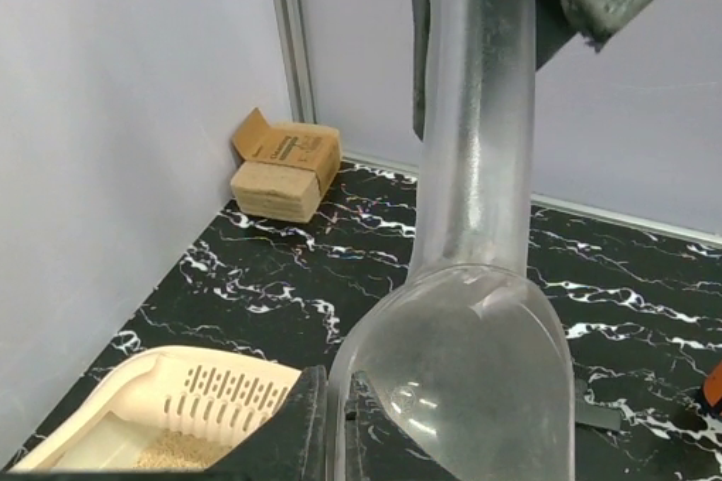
How wide is the box at column 285, row 177, for grasping purposes?
[a] 120 millimeters
[b] 85 millimeters
a
